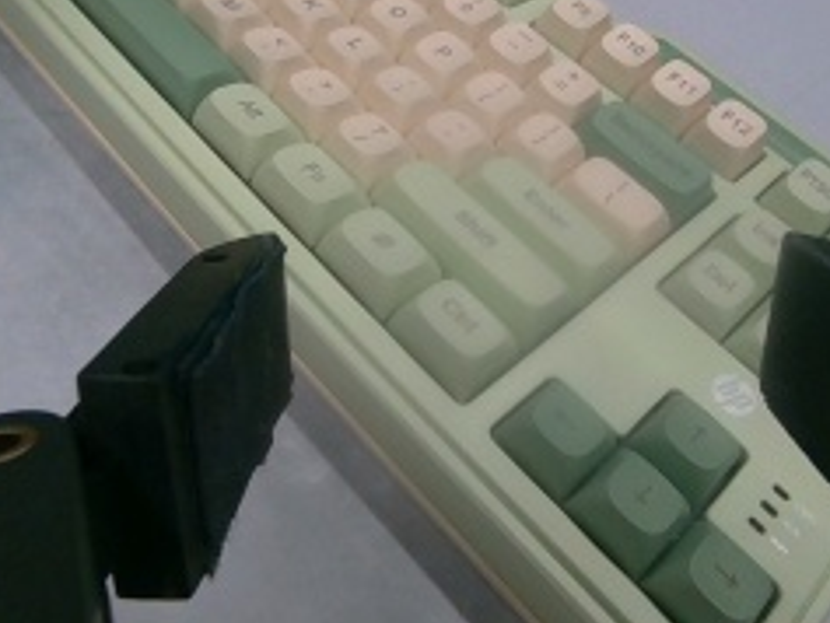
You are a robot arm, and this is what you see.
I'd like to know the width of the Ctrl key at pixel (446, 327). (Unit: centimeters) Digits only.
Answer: 2.2
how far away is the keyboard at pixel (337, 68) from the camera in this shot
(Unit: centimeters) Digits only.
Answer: 19.5
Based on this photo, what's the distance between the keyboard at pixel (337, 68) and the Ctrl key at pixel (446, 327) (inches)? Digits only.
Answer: 3.2
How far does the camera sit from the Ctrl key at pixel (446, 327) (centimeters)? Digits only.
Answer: 15.2
